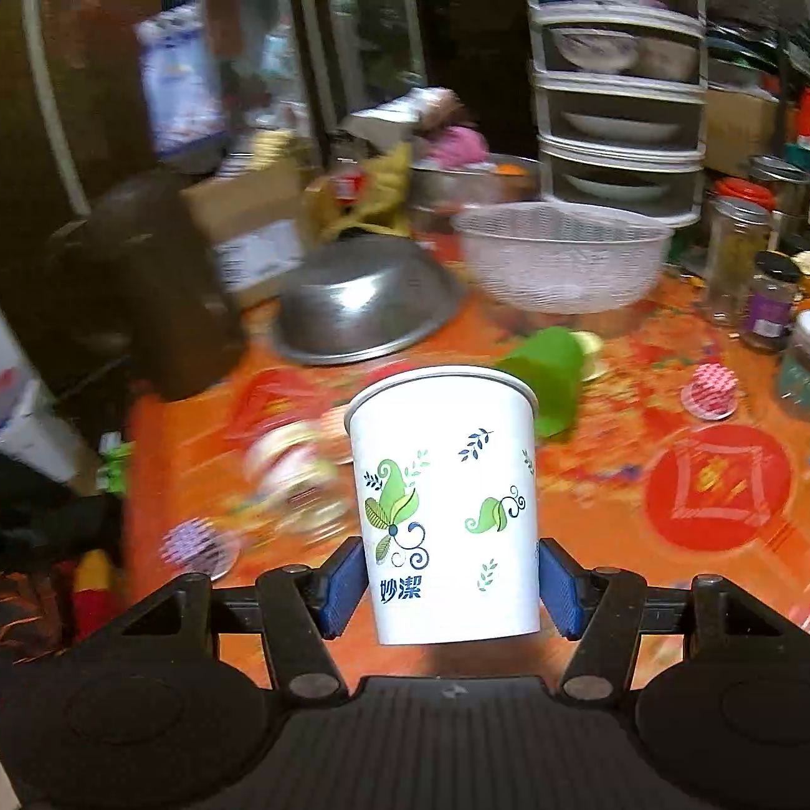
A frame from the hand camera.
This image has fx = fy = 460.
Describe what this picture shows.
A gripper holds a patterned paper cup above a cluttered orange table with bowls, jars, a basket and other household items.
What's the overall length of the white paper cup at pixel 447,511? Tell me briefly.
I make the white paper cup at pixel 447,511 about 7.6cm.
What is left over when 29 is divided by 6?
The remainder is 5.
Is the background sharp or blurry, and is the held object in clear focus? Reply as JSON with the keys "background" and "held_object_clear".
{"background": "blurry", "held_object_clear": true}
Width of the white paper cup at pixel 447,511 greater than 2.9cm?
Yes.
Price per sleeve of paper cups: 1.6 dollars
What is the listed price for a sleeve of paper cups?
A sleeve of paper cups costs 1.6 dollars.
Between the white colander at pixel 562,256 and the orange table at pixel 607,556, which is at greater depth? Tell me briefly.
That's the white colander.
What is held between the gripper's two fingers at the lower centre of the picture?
A white paper cup
